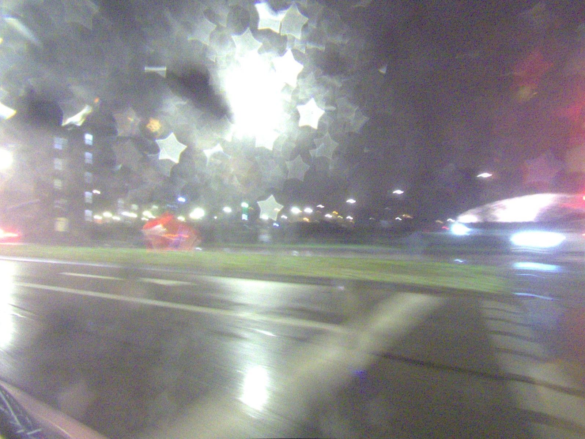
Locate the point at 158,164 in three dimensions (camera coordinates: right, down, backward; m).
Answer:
(-1.07, -0.43, -2.92)

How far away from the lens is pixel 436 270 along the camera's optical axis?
9.95 metres

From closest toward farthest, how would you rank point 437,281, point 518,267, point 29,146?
point 437,281
point 518,267
point 29,146

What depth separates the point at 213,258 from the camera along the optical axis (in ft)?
47.2

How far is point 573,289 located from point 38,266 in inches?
661

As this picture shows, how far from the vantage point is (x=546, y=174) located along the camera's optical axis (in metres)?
65.4

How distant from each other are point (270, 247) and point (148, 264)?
16078 millimetres

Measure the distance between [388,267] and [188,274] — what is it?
5.79 meters

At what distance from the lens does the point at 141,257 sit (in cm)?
1555

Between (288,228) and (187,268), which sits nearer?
(187,268)

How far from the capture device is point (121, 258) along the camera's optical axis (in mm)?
15236

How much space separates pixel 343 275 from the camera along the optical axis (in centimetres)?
871

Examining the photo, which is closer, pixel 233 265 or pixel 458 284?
pixel 458 284

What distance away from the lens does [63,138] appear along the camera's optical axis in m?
76.4

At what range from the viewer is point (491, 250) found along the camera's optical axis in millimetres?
20942

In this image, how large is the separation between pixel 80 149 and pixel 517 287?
293 ft

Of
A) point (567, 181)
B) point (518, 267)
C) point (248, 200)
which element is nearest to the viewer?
point (518, 267)

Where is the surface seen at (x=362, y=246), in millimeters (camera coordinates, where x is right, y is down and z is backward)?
(5226, 1969, -27081)

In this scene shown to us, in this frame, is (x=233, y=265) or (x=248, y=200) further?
(x=248, y=200)

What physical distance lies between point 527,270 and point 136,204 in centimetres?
3389

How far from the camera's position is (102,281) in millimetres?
10017

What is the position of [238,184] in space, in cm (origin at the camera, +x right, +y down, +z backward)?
(-457, -286, -3067)

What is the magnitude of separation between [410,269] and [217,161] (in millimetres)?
22507
